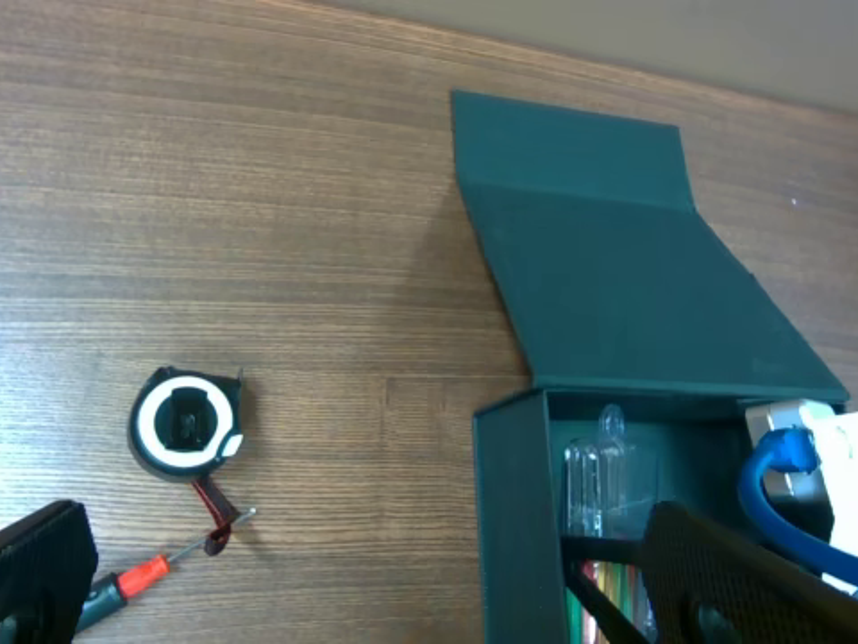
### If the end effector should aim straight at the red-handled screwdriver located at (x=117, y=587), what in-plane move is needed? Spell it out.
One hundred twenty-one millimetres to the left; one hundred sixty-two millimetres down.

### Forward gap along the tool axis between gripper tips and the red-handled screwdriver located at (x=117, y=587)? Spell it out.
One hundred twenty-one millimetres.

